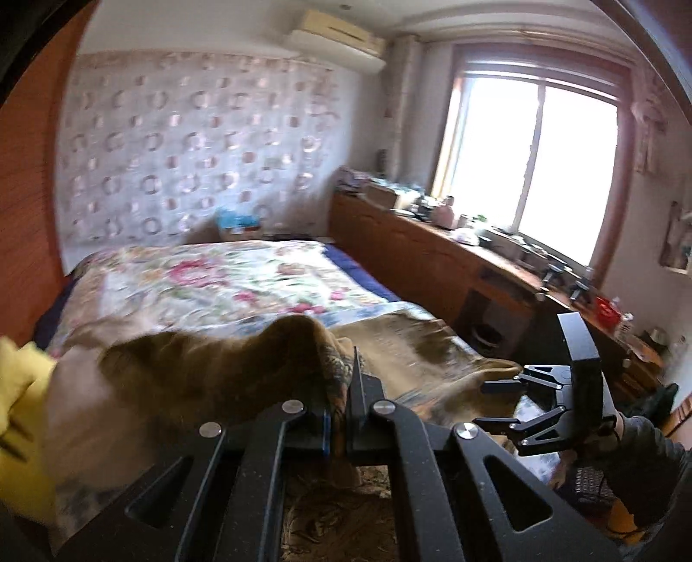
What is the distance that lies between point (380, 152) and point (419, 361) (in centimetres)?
231.0

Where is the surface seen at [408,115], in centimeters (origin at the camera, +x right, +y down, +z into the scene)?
(59.8, -150.2, 187.8)

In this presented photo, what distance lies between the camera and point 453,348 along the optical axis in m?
0.428

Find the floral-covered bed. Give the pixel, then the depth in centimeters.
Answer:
(208, 281), 101.7 centimeters

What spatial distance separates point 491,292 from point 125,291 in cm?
174.0

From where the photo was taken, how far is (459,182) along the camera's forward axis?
182.3 centimetres

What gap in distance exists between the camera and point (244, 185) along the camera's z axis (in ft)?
6.041

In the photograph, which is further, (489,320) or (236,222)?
(236,222)

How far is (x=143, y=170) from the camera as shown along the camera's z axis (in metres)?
1.333

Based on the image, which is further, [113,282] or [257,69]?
[257,69]

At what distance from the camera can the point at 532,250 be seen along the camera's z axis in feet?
4.372

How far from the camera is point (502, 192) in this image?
1.547 meters

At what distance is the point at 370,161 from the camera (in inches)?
91.79

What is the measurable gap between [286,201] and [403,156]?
1080 mm

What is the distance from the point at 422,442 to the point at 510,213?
77.48 inches

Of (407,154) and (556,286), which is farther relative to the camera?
(407,154)

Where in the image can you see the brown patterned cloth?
(208,372)

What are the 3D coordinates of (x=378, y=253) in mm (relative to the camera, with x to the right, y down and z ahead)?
(290, -279, 1959)

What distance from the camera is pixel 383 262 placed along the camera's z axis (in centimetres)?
192.5
